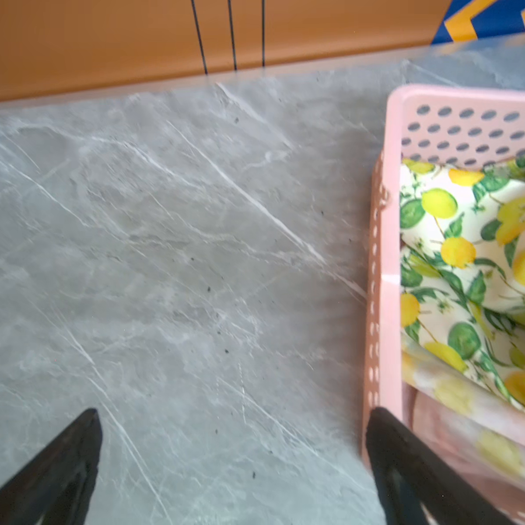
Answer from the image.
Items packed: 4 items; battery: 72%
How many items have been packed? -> 4 items have been packed.
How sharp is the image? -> The image is a little soft, with the gripper fingers looking blurry.
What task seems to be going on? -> Possibly putting fabric in a basket
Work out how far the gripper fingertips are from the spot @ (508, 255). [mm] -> 229 mm
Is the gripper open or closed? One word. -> Open
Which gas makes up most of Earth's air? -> Nitrogen
